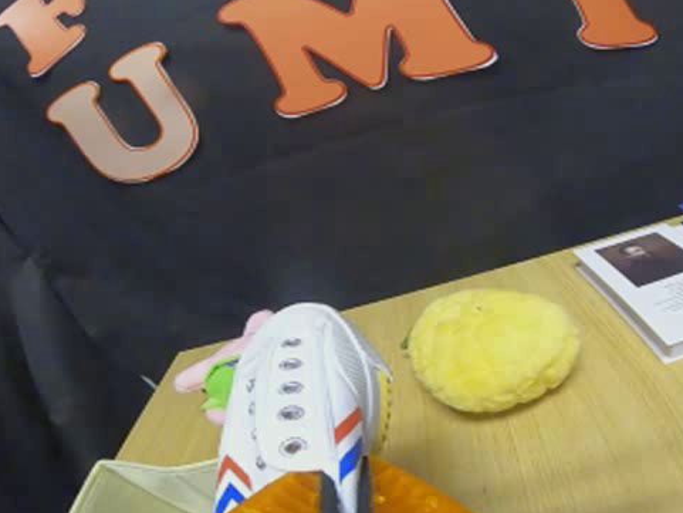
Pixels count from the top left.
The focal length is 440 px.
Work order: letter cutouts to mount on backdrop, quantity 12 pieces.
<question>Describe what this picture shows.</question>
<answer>A gripper with orange fingers is at a white shoe with red and blue stripes over a wooden table that also holds a yellow plush, a pink and green item and a book, in front of a black cloth with large orange letters.</answer>
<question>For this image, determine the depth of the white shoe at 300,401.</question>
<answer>Around 15.0 centimetres</answer>
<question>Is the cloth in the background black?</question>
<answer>Yes, the background cloth is black.</answer>
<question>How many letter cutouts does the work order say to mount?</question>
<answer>The work order says to mount 12 pieces.</answer>
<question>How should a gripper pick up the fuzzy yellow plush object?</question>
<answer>Grasp it gently around its sides, since it is soft and will squash under pressure.</answer>
